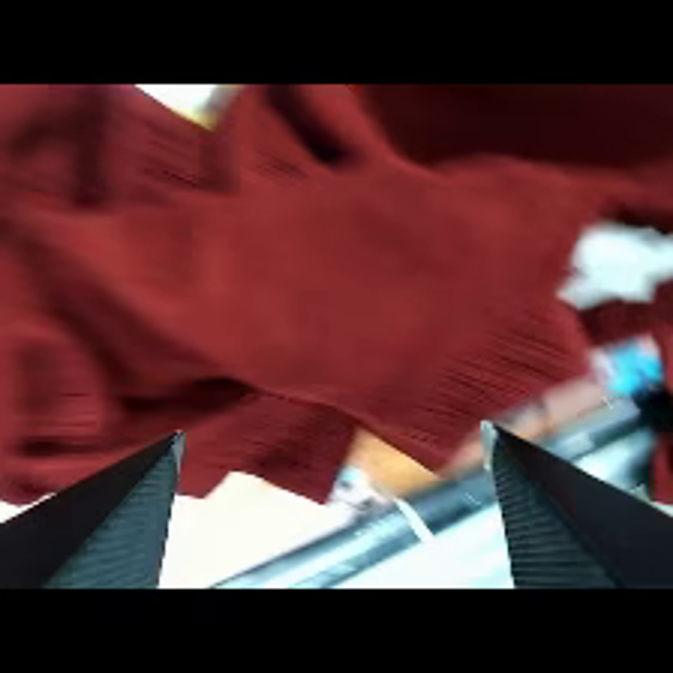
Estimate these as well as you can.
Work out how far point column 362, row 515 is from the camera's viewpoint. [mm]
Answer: About 355 millimeters.
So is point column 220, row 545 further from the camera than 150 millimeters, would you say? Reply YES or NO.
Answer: YES.
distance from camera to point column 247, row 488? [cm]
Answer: About 32.9 centimeters.
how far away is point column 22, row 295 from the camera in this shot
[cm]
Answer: About 26.1 centimeters.
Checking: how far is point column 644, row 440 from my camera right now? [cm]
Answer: About 44.6 centimeters.
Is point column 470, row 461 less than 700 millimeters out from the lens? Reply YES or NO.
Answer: YES.
